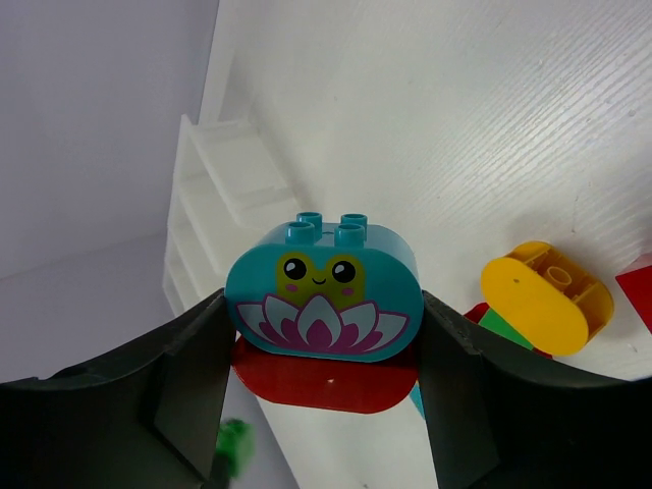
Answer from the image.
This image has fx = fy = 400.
Q1. From this vantage point, how far off is the red brick near (326, 379)?
A1. approximately 5.2in

Q2. At which pixel can you see a cyan brick, and how far away, in inches?
A2. (324, 290), 4.8in

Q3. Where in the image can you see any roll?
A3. no roll in view

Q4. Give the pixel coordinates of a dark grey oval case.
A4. not found

Q5. What is the depth value of the spot at pixel (160, 39)?
A5. approximately 19.3in

